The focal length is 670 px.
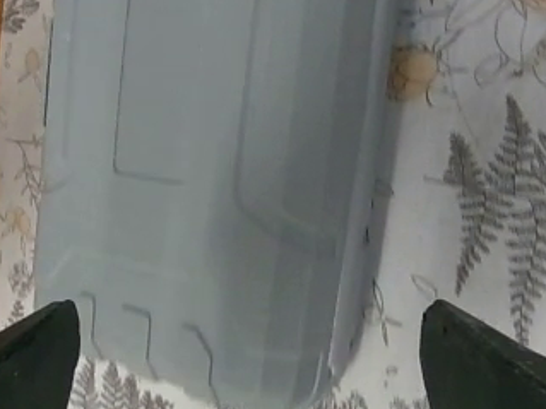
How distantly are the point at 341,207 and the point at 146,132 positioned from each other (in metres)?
0.066

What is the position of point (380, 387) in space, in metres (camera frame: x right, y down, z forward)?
(0.036, 0.061, 0.222)

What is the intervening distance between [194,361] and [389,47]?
11.3 centimetres

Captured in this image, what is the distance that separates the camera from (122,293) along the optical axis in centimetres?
21.7

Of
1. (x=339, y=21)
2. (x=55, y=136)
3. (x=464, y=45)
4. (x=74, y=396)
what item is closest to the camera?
(x=339, y=21)

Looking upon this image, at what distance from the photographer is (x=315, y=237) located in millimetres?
186

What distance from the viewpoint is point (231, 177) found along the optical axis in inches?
7.58

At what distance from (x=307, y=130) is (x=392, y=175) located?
0.047 meters

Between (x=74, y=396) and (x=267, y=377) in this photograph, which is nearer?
(x=267, y=377)

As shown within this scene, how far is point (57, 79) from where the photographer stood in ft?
0.752

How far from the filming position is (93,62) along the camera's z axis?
0.721 ft

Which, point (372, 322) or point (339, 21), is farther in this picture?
point (372, 322)

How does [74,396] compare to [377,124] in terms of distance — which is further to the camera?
[74,396]

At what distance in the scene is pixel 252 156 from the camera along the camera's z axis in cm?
18.9

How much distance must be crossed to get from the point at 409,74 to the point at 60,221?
5.02 inches

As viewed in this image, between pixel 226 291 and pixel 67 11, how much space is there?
0.111 meters

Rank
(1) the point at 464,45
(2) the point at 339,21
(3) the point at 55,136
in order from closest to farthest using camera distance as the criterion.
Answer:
(2) the point at 339,21 < (1) the point at 464,45 < (3) the point at 55,136

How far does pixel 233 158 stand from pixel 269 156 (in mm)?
12

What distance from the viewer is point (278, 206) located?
18.6 cm

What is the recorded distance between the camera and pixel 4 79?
322mm

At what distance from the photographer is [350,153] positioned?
0.190 meters

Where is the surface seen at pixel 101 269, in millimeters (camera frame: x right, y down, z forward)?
(-57, 22, 221)

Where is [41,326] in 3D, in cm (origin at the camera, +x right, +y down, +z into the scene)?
(-4.3, 2.2, 12.2)
